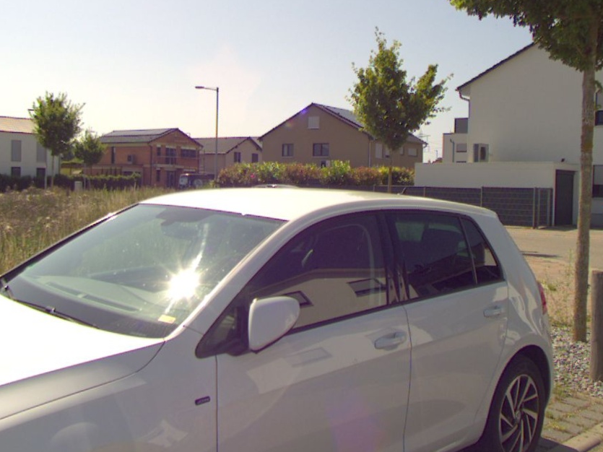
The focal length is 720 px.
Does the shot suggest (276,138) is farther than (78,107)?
Yes

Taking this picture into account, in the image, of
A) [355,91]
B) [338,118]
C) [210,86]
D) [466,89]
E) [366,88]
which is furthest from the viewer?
[338,118]

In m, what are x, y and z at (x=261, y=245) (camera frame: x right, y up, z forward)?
(-0.16, -0.07, 2.79)

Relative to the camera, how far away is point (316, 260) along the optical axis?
475cm

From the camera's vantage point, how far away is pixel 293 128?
2942 inches

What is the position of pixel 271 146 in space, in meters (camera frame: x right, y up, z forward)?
(-3.37, 8.22, 76.47)

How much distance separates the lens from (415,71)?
2058 centimetres

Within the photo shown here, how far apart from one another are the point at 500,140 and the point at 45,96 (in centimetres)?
2168

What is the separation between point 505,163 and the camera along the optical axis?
1168 inches

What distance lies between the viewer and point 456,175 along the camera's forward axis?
31.0m

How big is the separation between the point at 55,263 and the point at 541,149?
3068 centimetres

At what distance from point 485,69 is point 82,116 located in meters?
19.0

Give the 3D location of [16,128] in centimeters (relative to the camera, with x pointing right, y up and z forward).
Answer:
(-2946, 965, 7115)

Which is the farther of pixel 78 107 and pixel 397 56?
pixel 78 107

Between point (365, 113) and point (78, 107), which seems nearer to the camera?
point (365, 113)

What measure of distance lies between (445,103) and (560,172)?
1035 centimetres

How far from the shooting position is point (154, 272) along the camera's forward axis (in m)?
4.07

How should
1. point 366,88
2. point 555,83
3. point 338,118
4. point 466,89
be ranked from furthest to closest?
point 338,118, point 466,89, point 555,83, point 366,88

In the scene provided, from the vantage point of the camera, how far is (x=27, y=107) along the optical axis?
3338 centimetres

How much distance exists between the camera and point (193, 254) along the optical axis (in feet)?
13.9

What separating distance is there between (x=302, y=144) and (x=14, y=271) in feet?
234

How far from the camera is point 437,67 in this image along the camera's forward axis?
2129cm

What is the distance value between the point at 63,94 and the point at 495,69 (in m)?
20.5
